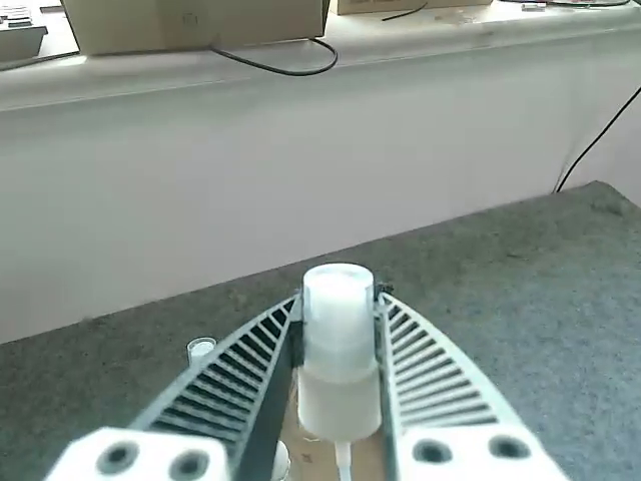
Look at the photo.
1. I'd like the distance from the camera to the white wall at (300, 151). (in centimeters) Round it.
48 centimeters from the camera.
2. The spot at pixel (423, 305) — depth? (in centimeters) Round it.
Around 51 centimeters.
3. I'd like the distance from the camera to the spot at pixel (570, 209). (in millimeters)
It's roughly 653 millimeters from the lens.
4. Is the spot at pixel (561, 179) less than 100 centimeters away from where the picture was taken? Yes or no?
Yes
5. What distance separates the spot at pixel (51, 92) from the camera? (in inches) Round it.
Maybe 13 inches.
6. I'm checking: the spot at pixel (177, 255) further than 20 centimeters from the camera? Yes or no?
Yes
